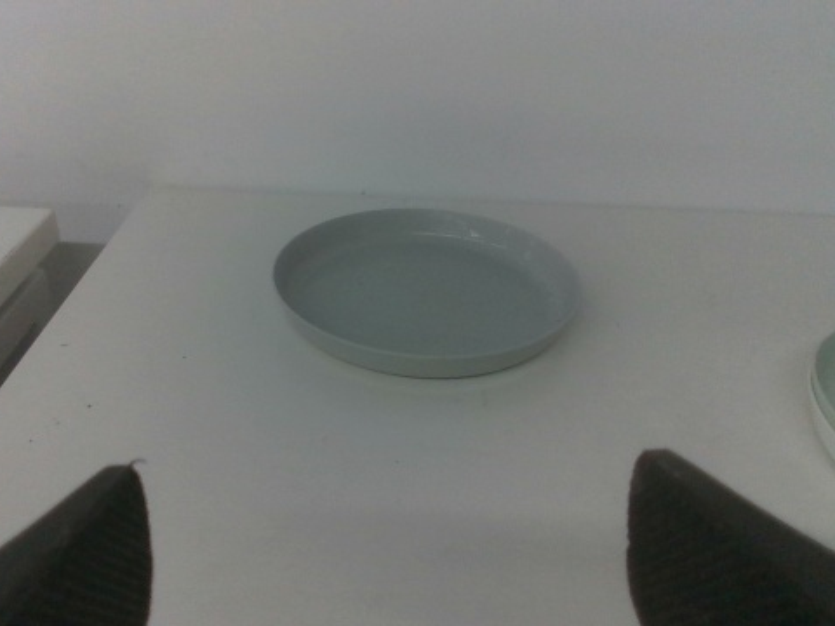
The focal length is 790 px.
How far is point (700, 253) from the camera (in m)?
0.545
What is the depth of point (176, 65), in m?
0.572
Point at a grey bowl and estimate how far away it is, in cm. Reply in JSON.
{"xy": [427, 293], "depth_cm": 48.4}
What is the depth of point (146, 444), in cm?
36.1
